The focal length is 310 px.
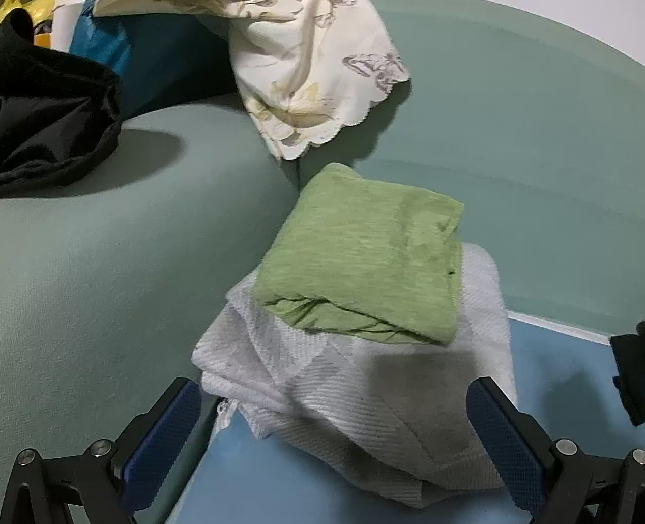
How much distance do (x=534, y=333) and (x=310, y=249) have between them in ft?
1.062

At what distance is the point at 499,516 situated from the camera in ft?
0.536

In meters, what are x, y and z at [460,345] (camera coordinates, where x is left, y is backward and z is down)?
(-0.111, -0.228, 0.066)

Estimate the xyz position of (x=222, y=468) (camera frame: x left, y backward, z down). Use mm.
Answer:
(89, -216, 175)

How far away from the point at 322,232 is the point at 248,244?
64mm

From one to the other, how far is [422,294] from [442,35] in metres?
0.278

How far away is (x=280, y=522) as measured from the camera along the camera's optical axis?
17.9 centimetres

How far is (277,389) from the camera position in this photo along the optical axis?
8.57 inches

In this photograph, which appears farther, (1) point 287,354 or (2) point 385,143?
(2) point 385,143

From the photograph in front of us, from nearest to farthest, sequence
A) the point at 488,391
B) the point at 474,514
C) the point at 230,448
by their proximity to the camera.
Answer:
the point at 488,391
the point at 474,514
the point at 230,448

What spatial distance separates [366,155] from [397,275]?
197 millimetres

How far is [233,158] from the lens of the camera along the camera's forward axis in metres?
0.264

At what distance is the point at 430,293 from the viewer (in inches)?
7.86

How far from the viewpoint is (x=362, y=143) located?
345 millimetres

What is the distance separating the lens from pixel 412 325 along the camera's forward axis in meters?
0.197

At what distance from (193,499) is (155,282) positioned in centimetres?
18.5

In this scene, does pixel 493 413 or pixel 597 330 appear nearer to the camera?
pixel 493 413

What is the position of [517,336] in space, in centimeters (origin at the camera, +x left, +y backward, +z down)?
(-25.1, -33.7, 9.1)

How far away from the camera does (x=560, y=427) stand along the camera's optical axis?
8.81 inches

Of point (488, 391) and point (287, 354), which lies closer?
point (488, 391)

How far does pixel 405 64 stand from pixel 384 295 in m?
0.256

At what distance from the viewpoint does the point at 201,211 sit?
0.218m

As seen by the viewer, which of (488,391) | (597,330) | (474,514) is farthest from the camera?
(597,330)
